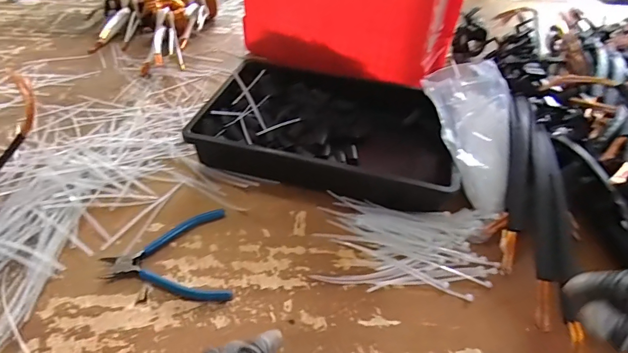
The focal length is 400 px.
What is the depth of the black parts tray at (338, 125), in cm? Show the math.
Edge pixels: (185, 125), (460, 187)
Actual size parallel to the image plane ≈ 43.6 cm
Size in pixels = √((460 − 185)² + (187 − 125)²) = 282 px
Distance = focal length × actual size / size in pixels = 400 × 43.6 / 282 = 61.8 cm
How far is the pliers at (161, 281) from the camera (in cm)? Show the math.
Edge pixels: (102, 277), (224, 210)
Actual size parallel to the image plane ≈ 16.0 cm
Size in pixels = √((224 − 102)² + (277 − 210)²) = 139 px
Distance = focal length × actual size / size in pixels = 400 × 16.0 / 139 = 46.0 cm
